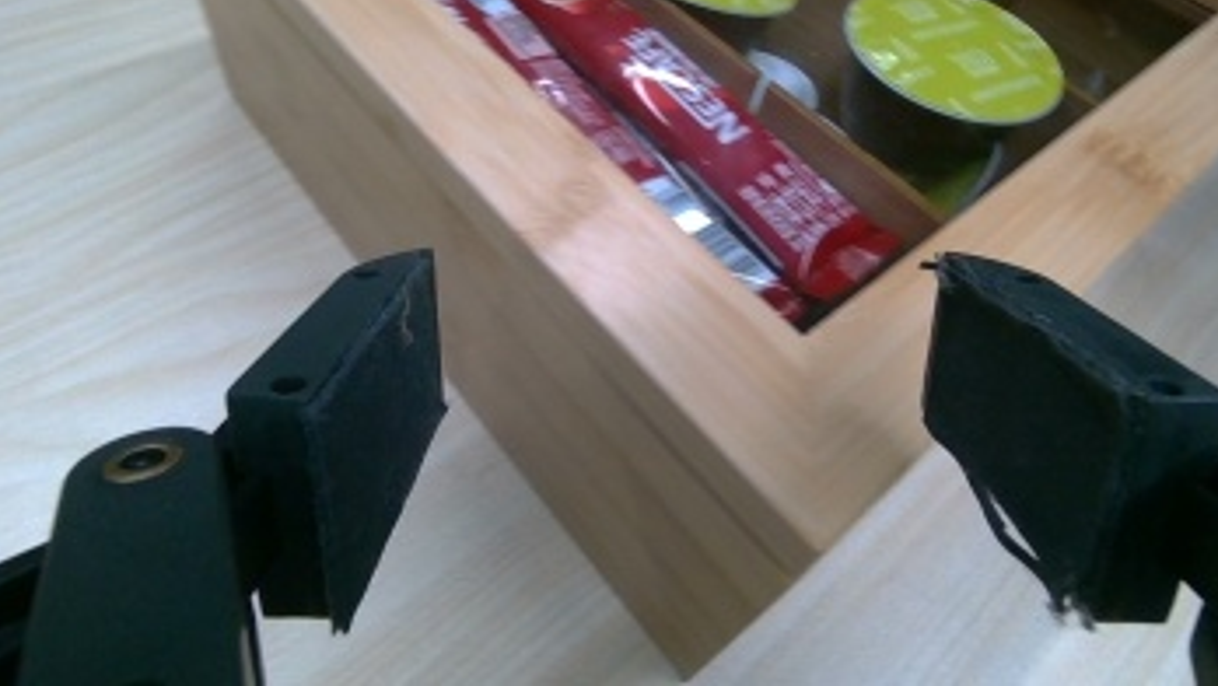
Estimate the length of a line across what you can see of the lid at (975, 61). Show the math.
Real span ≈ 5.3 cm
Edges: (847, 10), (1058, 95)
Apparent span = sqrt((1058 - 847)^2 + (95 - 10)^2) = 227 px
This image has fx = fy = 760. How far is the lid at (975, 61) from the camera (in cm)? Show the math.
Distance from the camera = focal length * real span / apparent span = 760 * 5.3 / 227 = 17.7 cm
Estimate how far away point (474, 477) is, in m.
0.187
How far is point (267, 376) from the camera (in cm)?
6.9
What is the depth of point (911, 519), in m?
0.194
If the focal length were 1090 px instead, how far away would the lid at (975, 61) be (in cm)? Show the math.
Distance from the camera = focal length * real span / apparent span = 1090 * 5.3 / 227 = 25.4 cm
